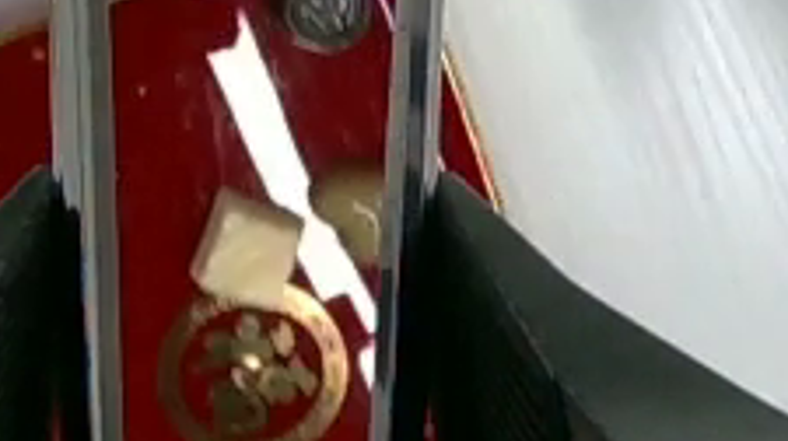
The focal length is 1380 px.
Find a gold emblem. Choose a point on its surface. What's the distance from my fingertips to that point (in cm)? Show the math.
Where the fingertips would meet: pixel (242, 207), depth ≈ 14.9 cm
Gold emblem: pixel (250, 379), depth ≈ 39.5 cm
Ahead = object depth − fingertip depth = 39.5 − 14.9 = 24.6 cm
Right of the fingertips ≈ -0.3 cm
Down from the fingertips ≈ 8.0 cm
Distance = √(ahead² + right² + down²) = √(24.6² + (-0.3)² + 8.0²) = 25.9 cm
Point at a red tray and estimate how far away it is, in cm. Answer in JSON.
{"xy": [225, 103], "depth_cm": 38.2}
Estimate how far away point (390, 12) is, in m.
0.381
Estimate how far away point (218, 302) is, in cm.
39.0
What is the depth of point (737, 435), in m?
0.079
